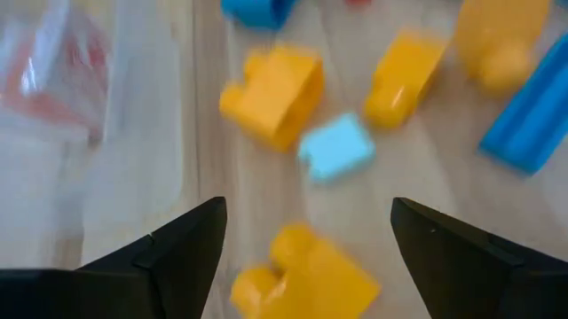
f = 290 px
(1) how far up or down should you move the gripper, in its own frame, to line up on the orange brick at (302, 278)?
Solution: down 0.055 m
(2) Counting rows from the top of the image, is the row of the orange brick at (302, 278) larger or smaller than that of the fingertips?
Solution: larger
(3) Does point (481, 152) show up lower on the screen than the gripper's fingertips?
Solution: no
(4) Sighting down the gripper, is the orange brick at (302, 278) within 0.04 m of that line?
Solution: no
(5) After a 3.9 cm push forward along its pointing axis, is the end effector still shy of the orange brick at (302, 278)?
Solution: no
